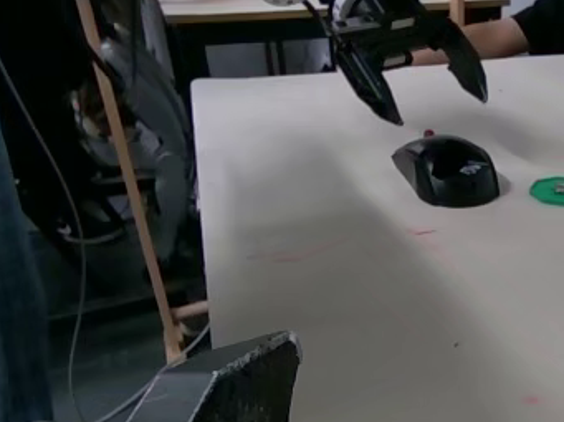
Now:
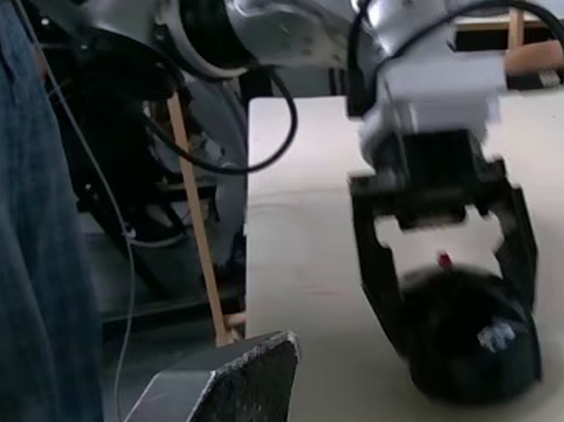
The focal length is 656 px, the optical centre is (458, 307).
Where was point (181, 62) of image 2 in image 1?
moved
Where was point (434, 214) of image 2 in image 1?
moved
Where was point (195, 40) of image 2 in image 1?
moved
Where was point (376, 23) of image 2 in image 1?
moved
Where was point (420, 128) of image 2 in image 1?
moved
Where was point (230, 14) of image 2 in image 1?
moved
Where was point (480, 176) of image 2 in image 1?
moved
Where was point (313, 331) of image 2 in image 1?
[277, 297]
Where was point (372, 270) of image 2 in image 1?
moved
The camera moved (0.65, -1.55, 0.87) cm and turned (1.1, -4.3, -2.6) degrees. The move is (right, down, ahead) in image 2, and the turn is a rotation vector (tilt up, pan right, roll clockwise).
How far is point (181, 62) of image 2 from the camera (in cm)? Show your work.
Same point in image 1: it moved, so can't triangulate
Depth ≈ 38.8 cm
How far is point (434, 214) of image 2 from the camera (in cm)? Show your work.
Same point in image 1: it moved, so can't triangulate
Depth ≈ 31.0 cm
